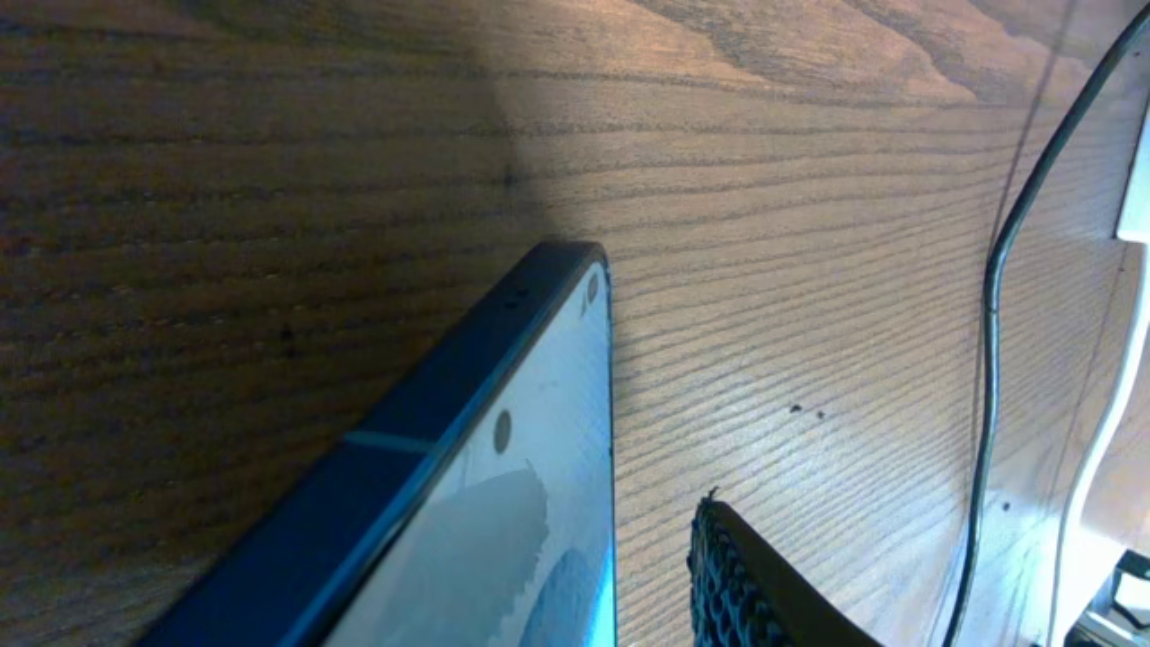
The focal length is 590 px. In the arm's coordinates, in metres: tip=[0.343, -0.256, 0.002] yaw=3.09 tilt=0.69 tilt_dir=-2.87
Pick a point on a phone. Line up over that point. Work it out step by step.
Phone: pixel (433, 541)
Going straight down, the gripper lands at: (573, 530)
Offset right in the picture ≈ -0.034 m
Offset up in the picture ≈ 0.026 m
Picture right, in the arm's axes = (cos(yaw), sin(yaw)) = (cos(3.09), sin(3.09)) = (-0.999, 0.052)
Picture up, in the arm's axes = (-sin(yaw), cos(yaw)) = (-0.052, -0.999)
Move = offset right * picture right + offset up * picture up = -0.034 * (-0.999, 0.052) + 0.026 * (-0.052, -0.999) = (0.033, -0.028) m
Target = tip + move = (0.343, -0.256) + (0.033, -0.028) = (0.376, -0.284) m
Distance to move = sqrt(0.033^2 + (-0.028)^2) = 0.043 m
Lined up to begin with (within 0.02 m)? 0.043 >= 0.02, so no
